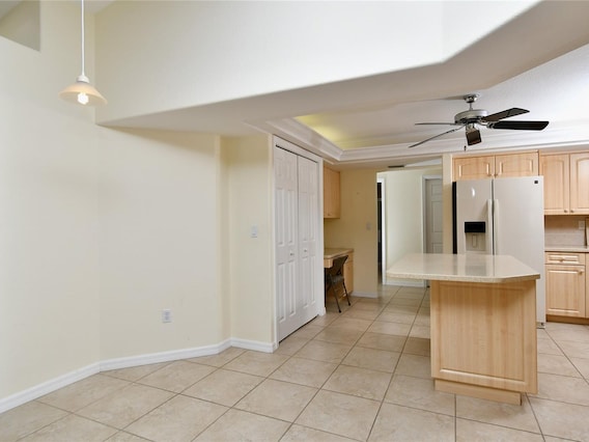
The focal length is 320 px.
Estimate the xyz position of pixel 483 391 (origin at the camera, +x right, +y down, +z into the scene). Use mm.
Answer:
(1328, 1194, 2214)

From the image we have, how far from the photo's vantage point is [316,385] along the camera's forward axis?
2.48 m

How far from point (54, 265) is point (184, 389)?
1377mm

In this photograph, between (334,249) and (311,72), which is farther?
(334,249)

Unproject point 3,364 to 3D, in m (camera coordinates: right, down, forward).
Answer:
(-1.96, 0.97, 2.27)

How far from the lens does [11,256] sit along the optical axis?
2320 millimetres

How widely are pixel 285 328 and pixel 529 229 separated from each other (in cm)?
301

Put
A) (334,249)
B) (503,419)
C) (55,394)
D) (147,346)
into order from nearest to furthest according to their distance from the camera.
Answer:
(503,419) < (55,394) < (147,346) < (334,249)

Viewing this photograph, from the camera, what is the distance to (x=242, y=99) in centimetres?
222

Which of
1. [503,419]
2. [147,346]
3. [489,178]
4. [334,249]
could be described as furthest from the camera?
[334,249]

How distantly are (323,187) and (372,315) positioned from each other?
186cm

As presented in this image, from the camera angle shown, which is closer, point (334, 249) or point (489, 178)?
point (489, 178)

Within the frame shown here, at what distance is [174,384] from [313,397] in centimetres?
110

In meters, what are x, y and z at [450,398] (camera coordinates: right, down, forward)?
(1.10, 1.25, 2.22)

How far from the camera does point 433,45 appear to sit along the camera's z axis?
1656 millimetres

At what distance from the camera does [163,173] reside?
9.85 feet

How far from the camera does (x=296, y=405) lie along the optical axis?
7.30 feet

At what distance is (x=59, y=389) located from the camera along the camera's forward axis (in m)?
2.53

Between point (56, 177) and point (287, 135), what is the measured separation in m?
1.97

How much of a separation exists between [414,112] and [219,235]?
237 cm

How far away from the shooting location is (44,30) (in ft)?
8.31

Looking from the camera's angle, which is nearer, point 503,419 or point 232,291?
point 503,419

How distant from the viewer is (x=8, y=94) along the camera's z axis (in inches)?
91.1
